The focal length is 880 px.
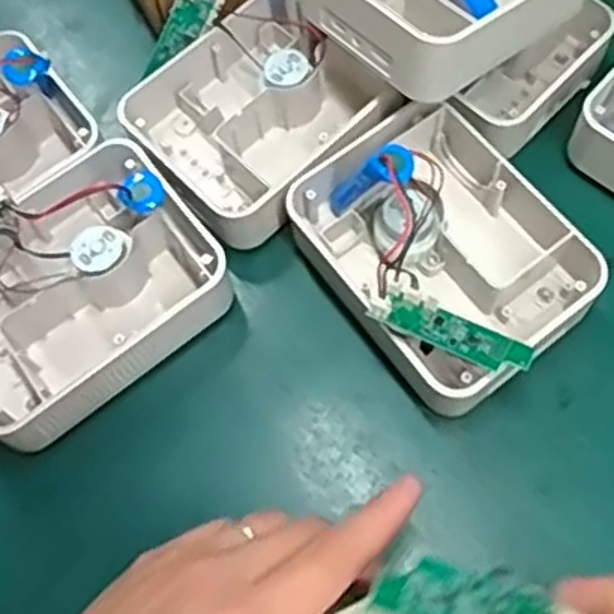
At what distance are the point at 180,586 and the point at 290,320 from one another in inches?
5.98

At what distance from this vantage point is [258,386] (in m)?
0.430

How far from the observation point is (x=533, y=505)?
1.313ft

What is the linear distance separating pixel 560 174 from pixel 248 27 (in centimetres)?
18.6

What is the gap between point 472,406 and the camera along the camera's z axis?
41.7 cm

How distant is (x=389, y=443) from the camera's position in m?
0.415

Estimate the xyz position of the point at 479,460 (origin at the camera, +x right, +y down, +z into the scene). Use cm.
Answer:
(7.7, 6.5, 40.9)

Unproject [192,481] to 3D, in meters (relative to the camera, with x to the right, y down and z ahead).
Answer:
(-0.051, 0.075, 0.415)

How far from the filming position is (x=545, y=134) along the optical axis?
46.2 cm

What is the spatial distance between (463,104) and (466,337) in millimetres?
121

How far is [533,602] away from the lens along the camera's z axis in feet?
1.053

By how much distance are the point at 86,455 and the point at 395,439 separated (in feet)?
0.465

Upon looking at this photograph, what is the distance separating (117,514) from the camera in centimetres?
41.0

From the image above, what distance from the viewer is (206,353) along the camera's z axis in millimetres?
436

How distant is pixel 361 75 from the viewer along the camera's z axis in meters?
0.483

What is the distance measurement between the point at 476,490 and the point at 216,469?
4.56 inches

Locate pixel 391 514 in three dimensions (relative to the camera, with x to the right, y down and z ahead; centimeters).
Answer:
(3.0, 7.3, 33.7)
